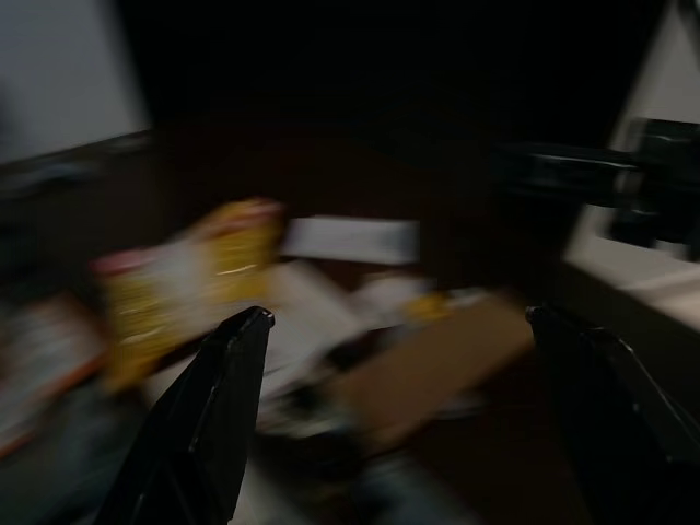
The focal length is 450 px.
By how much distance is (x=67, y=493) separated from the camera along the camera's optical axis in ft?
0.650

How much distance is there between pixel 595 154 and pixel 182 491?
0.715 feet

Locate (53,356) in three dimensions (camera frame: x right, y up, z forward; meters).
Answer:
(-0.177, -0.058, 0.265)

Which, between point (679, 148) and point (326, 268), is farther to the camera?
point (326, 268)

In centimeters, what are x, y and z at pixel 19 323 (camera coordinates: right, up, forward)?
(-21.5, -4.2, 29.0)

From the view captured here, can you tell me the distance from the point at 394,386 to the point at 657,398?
6.99 inches

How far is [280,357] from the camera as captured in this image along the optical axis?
0.855ft

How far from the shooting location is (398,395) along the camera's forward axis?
234 millimetres

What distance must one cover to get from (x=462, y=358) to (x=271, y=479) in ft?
0.402

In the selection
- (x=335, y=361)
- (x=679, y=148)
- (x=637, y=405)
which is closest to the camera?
(x=637, y=405)

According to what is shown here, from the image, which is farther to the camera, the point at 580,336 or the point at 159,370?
the point at 159,370

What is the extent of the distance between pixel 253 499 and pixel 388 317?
13.5cm

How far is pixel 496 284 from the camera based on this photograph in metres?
0.324

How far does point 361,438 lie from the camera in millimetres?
221

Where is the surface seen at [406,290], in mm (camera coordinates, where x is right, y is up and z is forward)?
(39, -23, 319)

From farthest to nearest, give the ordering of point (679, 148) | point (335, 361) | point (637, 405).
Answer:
point (335, 361) → point (679, 148) → point (637, 405)

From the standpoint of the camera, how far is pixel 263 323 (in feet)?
0.347

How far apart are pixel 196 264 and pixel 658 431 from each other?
25.6 centimetres

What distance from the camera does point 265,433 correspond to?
8.92 inches

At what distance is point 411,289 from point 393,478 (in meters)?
0.140

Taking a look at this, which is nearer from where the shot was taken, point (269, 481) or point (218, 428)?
point (218, 428)

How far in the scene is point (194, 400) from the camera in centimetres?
7.2

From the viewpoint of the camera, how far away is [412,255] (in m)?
0.356
